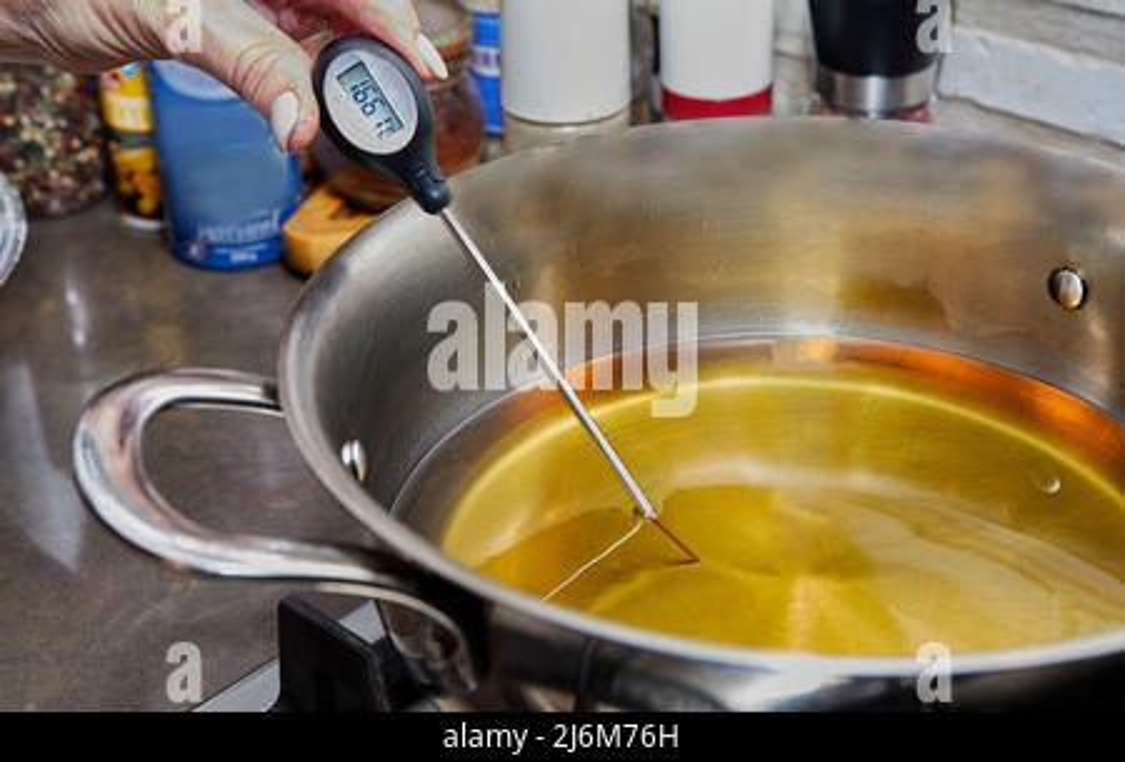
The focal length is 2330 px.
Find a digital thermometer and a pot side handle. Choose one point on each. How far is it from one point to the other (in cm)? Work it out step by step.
Digital thermometer: at (406, 153), depth ≈ 71.7 cm
Pot side handle: at (253, 555), depth ≈ 60.5 cm
Difference in the image plane ≈ 12.0 cm
Depth difference = 71.7 − 60.5 = 11.2 cm
Total distance = √(difference in the image plane² + depth difference²) = √(12.0² + 11.2²) = 16.4 cm
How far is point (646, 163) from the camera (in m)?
0.807
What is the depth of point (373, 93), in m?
0.711
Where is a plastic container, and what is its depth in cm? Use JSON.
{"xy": [218, 173], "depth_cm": 97.8}
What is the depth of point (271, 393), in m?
0.654
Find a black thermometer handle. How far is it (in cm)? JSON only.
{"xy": [403, 158], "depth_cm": 71.8}
